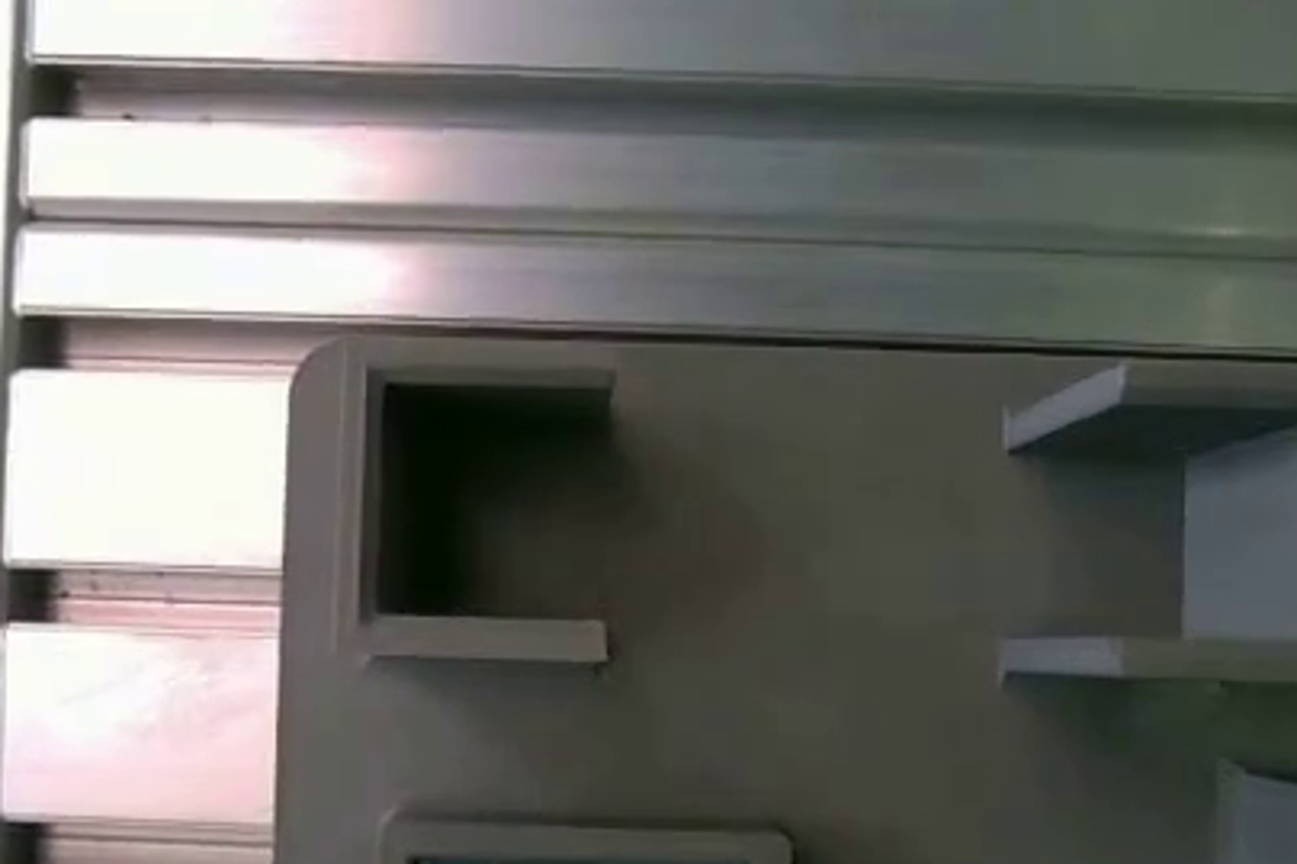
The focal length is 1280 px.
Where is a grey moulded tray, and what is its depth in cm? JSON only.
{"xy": [1279, 515], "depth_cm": 16.5}
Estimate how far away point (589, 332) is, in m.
0.198
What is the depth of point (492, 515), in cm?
19.0
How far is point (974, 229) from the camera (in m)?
0.198
